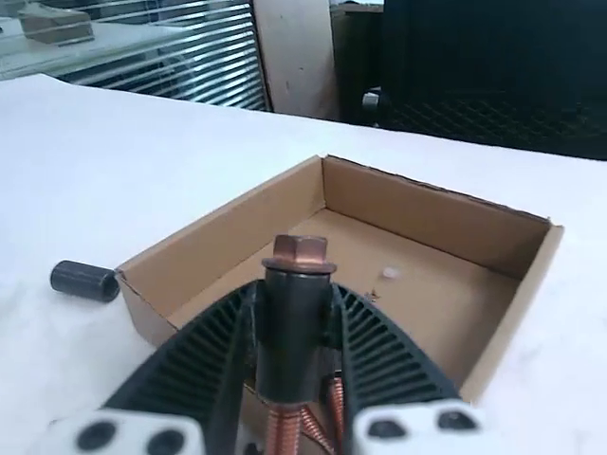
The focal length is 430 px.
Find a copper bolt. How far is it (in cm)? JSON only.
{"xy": [281, 431], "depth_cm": 12.4}
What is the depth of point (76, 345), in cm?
21.2
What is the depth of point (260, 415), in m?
0.16
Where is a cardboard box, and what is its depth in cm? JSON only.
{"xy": [470, 256], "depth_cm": 26.7}
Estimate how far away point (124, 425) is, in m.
0.07
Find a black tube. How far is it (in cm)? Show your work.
Pixel: (74, 279)
Edge pixels: (81, 297), (89, 264)
Size in the image = sqrt((89 - 81)^2 + (297 - 264)^2) = 34 px
Actual size ≈ 1.8 cm
Distance from the camera = focal length * actual size / size in the image = 430 * 1.8 / 34 = 22.8 cm
